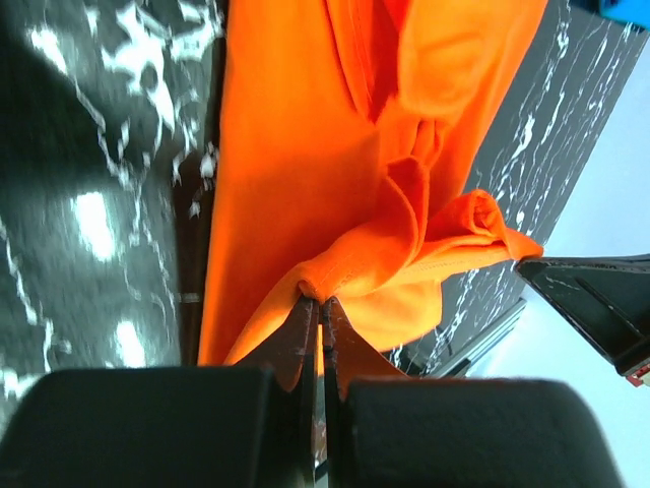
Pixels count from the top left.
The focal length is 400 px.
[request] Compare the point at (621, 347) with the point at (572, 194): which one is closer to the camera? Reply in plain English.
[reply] Comparing the point at (621, 347) with the point at (572, 194), the nearer to the camera is the point at (621, 347).
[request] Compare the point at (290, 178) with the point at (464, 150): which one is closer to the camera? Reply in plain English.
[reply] Comparing the point at (290, 178) with the point at (464, 150), the nearer to the camera is the point at (290, 178).
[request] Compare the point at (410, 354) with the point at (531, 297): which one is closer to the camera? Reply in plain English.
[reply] Comparing the point at (410, 354) with the point at (531, 297), the nearer to the camera is the point at (410, 354).
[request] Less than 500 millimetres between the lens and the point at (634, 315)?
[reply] yes
